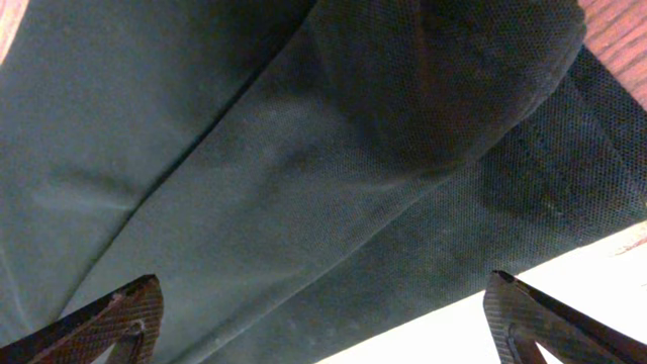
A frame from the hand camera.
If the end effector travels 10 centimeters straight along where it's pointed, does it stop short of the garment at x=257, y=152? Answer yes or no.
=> no
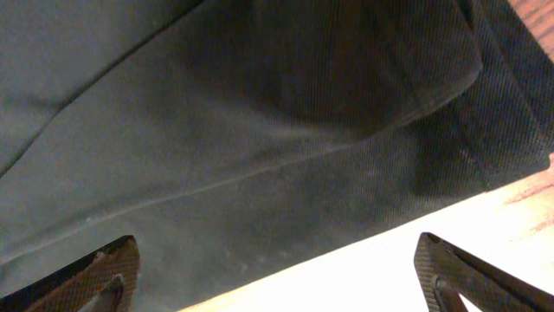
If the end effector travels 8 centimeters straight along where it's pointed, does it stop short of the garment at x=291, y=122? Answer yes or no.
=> no
